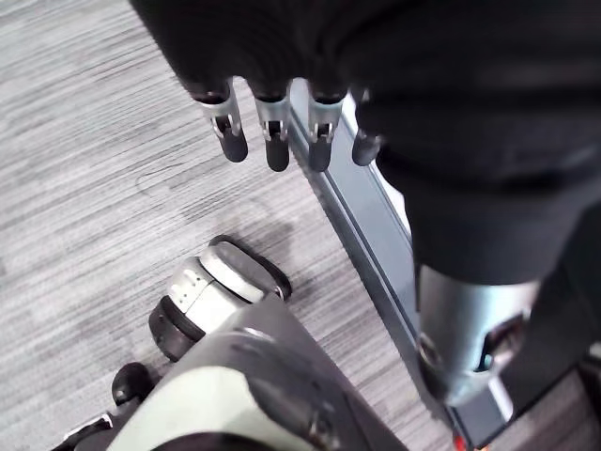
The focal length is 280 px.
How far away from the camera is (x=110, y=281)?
1.686 feet

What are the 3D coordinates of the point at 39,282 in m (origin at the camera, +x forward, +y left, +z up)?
(0.496, 0.472, -0.086)

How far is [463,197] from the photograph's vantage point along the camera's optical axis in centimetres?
7.0

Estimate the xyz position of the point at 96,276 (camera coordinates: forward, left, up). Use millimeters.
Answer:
(511, 382, -78)

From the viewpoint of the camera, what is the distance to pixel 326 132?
0.16m

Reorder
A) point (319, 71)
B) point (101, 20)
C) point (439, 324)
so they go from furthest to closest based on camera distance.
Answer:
1. point (101, 20)
2. point (439, 324)
3. point (319, 71)

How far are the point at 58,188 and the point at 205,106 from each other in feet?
1.85

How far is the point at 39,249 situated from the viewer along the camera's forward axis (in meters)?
0.50

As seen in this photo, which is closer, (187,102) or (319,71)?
(319,71)

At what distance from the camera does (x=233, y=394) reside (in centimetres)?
12.6

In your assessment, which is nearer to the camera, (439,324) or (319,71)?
(319,71)

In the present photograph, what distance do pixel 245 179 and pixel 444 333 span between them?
1.660 ft

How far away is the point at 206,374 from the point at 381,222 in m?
0.37

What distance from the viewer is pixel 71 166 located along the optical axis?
518 mm

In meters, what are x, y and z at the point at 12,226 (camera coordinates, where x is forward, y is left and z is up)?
(0.495, 0.521, 0.011)

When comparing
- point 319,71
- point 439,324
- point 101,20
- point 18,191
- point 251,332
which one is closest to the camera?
point 319,71

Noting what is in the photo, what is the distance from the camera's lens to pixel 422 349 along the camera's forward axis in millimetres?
120

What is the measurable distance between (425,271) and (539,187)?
4.2 centimetres

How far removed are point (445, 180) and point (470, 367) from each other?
0.301ft

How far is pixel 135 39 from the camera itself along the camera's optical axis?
553 mm

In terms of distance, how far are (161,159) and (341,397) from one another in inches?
21.45

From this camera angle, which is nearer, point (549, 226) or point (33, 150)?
point (549, 226)

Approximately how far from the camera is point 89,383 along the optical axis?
1.628 ft
